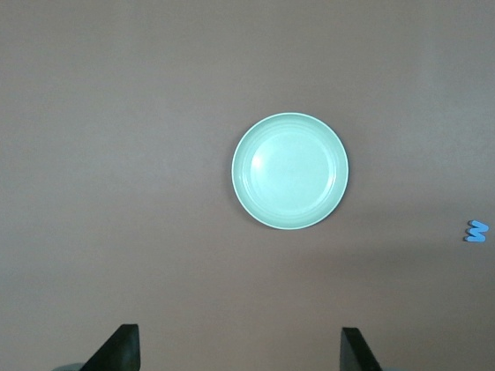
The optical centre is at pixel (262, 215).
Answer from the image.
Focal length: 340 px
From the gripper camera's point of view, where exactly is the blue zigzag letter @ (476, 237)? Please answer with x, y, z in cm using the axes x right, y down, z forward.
(38.8, 4.0, 61.5)
